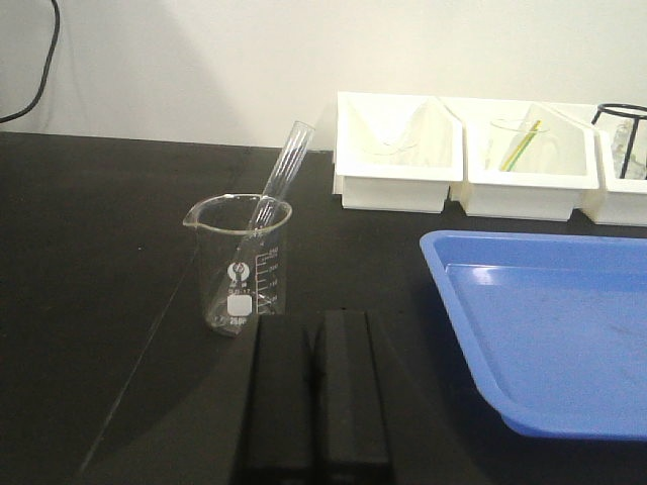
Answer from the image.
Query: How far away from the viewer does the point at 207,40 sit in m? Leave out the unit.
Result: 0.823
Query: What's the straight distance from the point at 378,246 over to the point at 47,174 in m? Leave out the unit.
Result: 0.488
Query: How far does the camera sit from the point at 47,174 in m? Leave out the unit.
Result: 0.717
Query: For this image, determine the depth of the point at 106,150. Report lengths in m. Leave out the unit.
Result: 0.829
